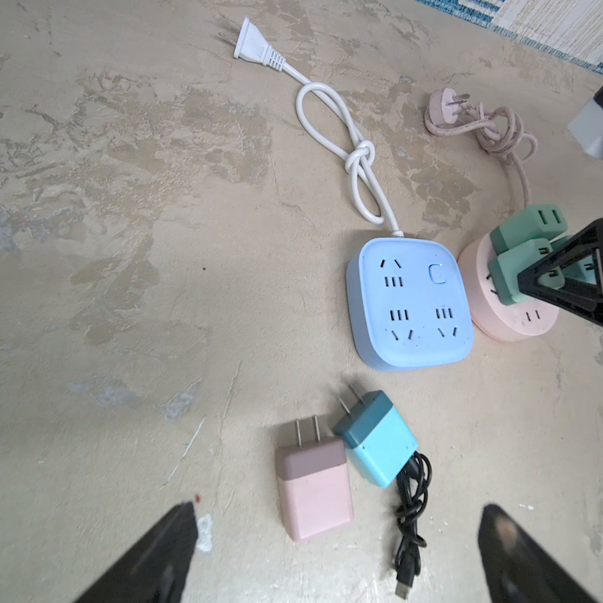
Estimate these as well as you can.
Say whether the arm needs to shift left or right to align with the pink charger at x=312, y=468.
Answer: left
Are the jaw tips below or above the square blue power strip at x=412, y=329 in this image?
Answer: below
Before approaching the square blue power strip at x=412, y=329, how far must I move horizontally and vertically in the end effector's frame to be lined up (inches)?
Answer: right: 2.3 inches, down: 2.0 inches
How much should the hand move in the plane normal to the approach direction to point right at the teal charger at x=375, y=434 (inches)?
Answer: right: 1.0 inches, down: 3.6 inches
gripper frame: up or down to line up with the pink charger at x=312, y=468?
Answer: down
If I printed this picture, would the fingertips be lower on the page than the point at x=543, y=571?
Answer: no
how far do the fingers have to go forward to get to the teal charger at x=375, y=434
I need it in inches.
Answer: 3.9 inches
